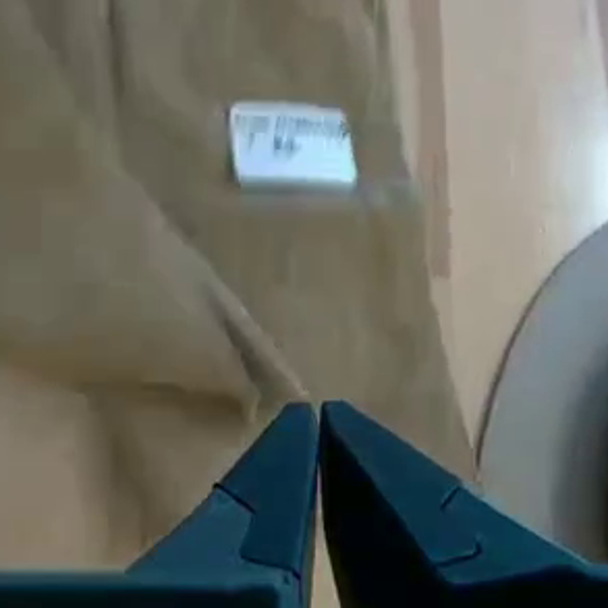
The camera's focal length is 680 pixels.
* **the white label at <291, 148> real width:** 2 in
